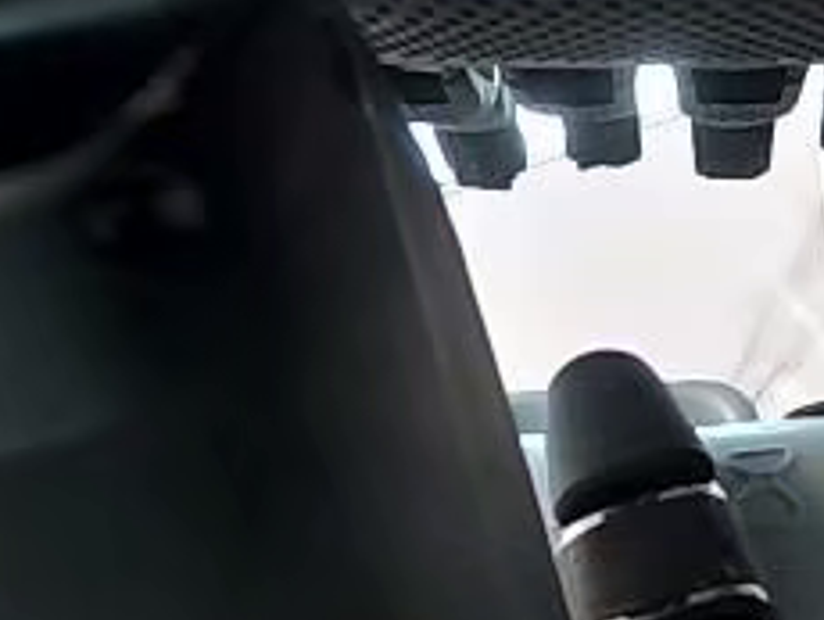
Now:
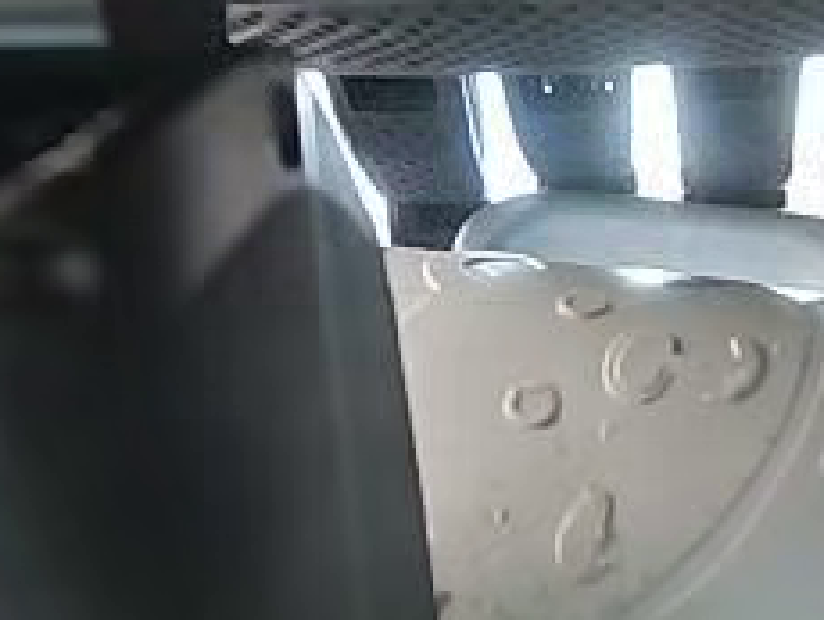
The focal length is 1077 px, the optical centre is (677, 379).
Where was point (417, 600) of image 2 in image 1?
on the gripper
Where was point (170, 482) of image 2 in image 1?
on the gripper
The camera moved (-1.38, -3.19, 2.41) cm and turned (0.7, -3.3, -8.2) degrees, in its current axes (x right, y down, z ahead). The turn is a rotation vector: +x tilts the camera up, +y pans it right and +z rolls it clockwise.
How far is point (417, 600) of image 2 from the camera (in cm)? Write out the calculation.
In image 1: it moves with the camera, so can't triangulate
Depth by eye ≈ 7.3 cm
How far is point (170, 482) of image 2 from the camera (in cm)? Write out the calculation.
In image 1: it moves with the camera, so can't triangulate
Depth by eye ≈ 5.1 cm
